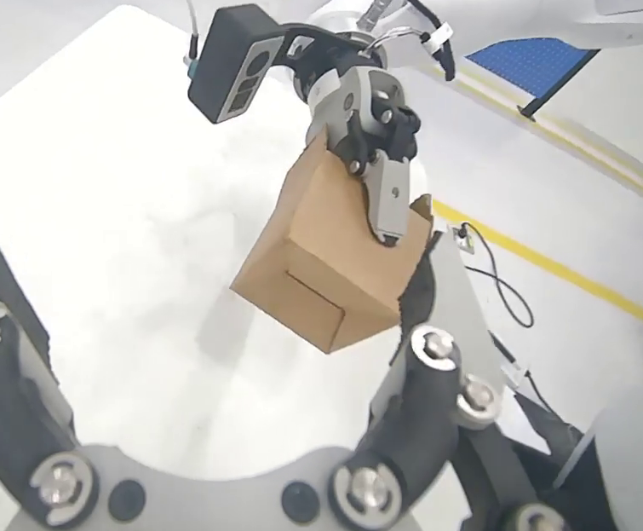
Query: How far into the scene is the spot at pixel (338,205), counting from the camera?
Result: The image puts the spot at pixel (338,205) at a depth of 24.4cm.
Query: Tell me the distance from the camera to the carton at (324,260).
Result: The carton at (324,260) lies at roughly 22.3cm from the camera.
Query: Which of the spot at pixel (609,377) and the spot at pixel (316,283) is at the greater distance from the camera?
Result: Depth comparison of the spot at pixel (609,377) and the spot at pixel (316,283): the farther is the spot at pixel (609,377).
Query: Depth reading at the spot at pixel (597,112)?
Result: The spot at pixel (597,112) lies at roughly 331.2cm from the camera.
Query: For the spot at pixel (30,156) and the spot at pixel (622,350), whose distance to the camera is larger?
Result: Comparing how far the spot at pixel (30,156) and the spot at pixel (622,350) are from the camera, the farther is the spot at pixel (622,350).
Query: Depth estimate for the spot at pixel (427,103), please.
Result: In this image, the depth of the spot at pixel (427,103) is roughly 258.9cm.
Query: Determine the distance from the carton at (324,260) to the spot at pixel (338,205).
Result: Straight-line distance, the carton at (324,260) to the spot at pixel (338,205): 3.9cm.
Query: The spot at pixel (30,156) is how far from the spot at pixel (597,112)?
Result: A straight line from the spot at pixel (597,112) to the spot at pixel (30,156) would be 389.1cm long.
